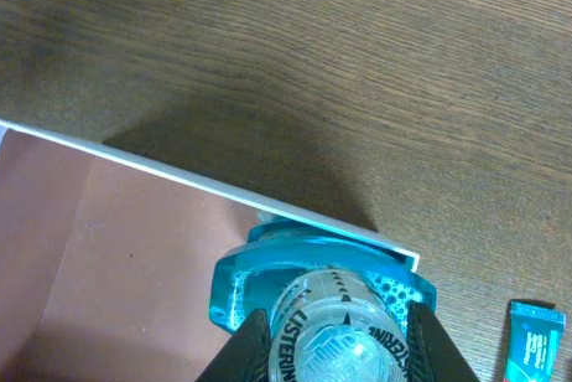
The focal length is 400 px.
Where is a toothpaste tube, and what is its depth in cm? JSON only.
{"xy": [536, 321], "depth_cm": 25.9}
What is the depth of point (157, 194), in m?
0.259
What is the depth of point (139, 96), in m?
0.260
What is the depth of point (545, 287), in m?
0.267
